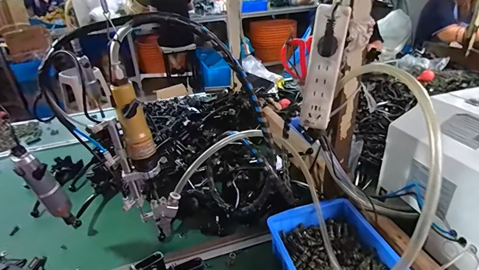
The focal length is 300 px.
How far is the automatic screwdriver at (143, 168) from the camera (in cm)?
47.2
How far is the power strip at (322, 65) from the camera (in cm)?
48.0
